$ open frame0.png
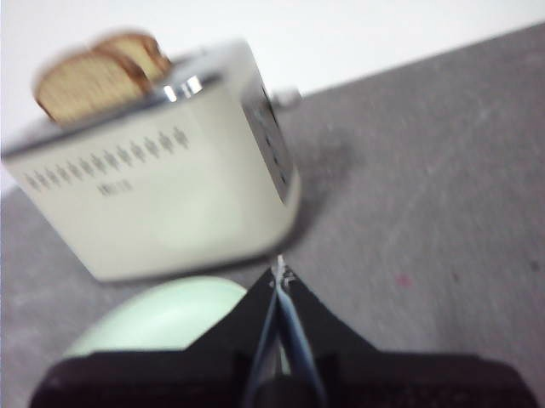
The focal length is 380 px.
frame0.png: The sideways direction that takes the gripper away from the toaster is right.
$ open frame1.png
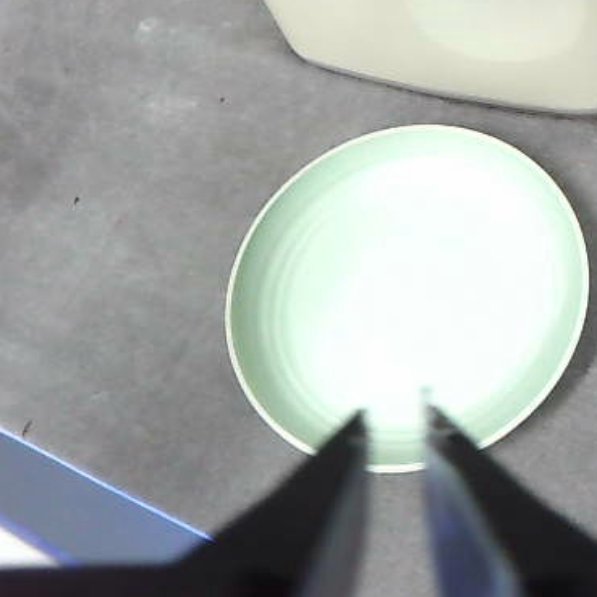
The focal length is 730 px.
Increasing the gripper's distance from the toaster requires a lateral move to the left.
